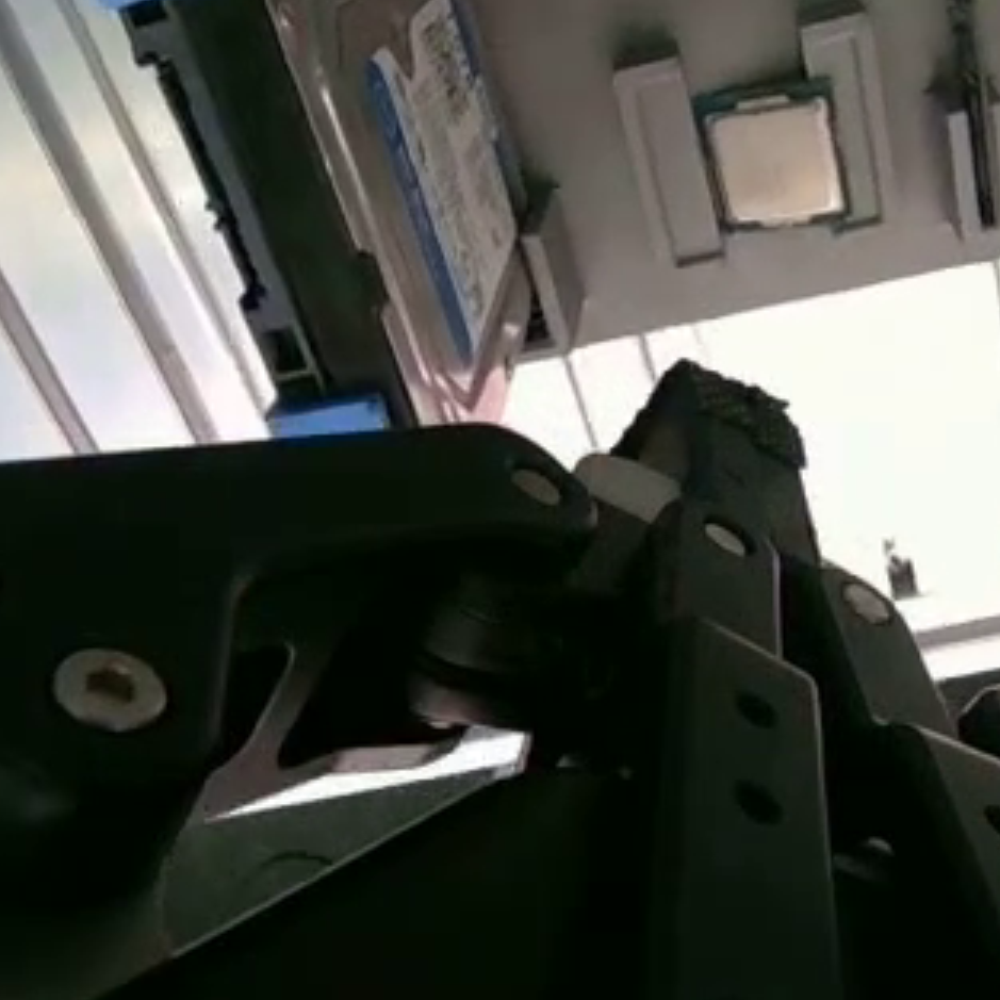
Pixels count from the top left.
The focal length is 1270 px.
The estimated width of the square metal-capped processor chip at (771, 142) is 3.2 centimetres.
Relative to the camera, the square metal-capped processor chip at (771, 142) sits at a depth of 32.6 centimetres.
